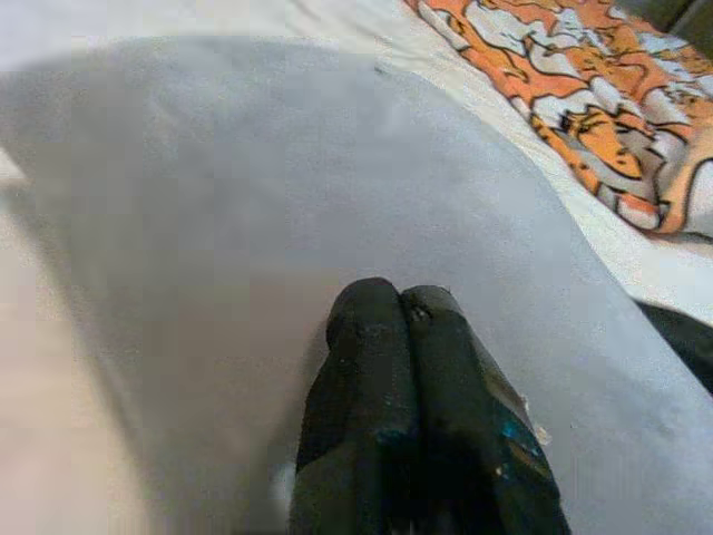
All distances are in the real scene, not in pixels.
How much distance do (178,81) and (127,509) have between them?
181 mm

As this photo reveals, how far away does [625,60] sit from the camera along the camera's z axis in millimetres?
841

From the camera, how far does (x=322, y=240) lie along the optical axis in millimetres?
130

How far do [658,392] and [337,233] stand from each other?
0.098 m

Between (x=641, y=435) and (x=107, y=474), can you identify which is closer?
(x=641, y=435)

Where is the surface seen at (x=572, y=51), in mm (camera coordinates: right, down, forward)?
(353, -368, 757)

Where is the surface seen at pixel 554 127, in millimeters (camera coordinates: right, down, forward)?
(239, -177, 561)

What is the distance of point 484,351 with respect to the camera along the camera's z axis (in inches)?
2.87

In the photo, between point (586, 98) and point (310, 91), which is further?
point (586, 98)

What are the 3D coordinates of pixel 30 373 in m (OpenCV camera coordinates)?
(-0.156, 0.049, 0.212)

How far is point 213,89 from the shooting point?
184mm

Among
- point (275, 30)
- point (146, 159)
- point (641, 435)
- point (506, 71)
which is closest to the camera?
point (641, 435)

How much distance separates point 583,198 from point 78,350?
1.600 feet

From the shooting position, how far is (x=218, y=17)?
1.617 ft

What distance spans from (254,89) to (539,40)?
0.720 metres

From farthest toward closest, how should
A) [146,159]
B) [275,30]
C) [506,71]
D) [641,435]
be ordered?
[506,71], [275,30], [146,159], [641,435]

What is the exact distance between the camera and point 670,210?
478 millimetres

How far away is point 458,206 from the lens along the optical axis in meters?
0.146

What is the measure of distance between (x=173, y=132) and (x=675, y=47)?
1.257 m

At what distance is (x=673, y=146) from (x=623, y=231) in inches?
7.19

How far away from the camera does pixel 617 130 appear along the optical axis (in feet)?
2.026

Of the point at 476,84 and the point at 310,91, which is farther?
the point at 476,84

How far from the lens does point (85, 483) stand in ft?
0.629
